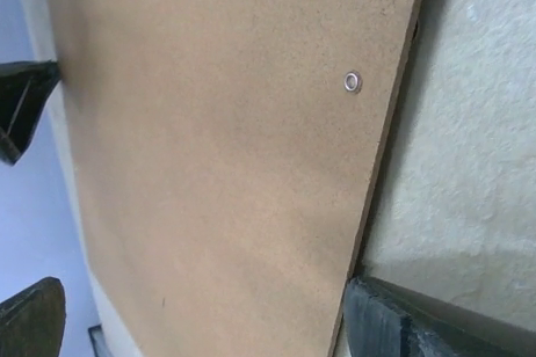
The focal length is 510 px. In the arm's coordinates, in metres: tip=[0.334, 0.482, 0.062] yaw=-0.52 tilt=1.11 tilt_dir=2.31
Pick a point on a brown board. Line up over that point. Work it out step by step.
Brown board: pixel (215, 38)
Going straight down, the gripper lands at: (312, 248)
Offset right in the image ≈ -0.062 m
Offset up in the image ≈ 0.053 m
Image right, in the arm's axes = (cos(yaw), sin(yaw)) = (cos(-0.52), sin(-0.52)) = (0.868, -0.497)
Image up, in the arm's axes = (-sin(yaw), cos(yaw)) = (0.497, 0.868)
Move = offset right × image right + offset up × image up = -0.062 × (0.868, -0.497) + 0.053 × (0.497, 0.868) = (-0.027, 0.077) m
New position = tip + move = (0.334, 0.482) + (-0.027, 0.077) = (0.307, 0.559) m
Distance to move = √((-0.027)² + 0.077²) = 0.082 m
Lined up before the move (within 0.02 m)? 0.082 ≥ 0.02, so no
